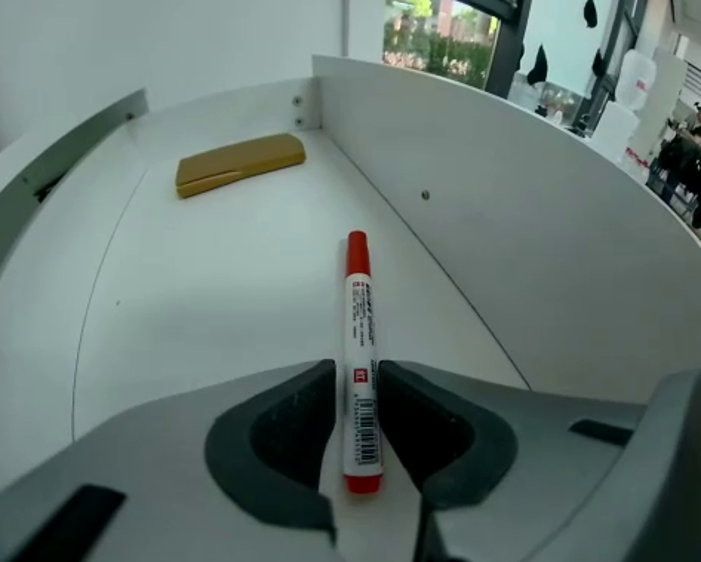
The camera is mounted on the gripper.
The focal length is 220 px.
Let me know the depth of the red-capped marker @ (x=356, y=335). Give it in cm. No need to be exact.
12 cm
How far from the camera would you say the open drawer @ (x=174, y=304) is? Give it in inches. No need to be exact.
5 in
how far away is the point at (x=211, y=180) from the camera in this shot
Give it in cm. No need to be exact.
19 cm
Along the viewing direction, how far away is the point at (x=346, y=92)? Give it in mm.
188 mm
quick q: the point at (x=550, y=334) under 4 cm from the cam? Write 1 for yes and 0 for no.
0
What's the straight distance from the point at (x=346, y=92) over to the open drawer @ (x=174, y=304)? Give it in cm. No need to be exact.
25 cm
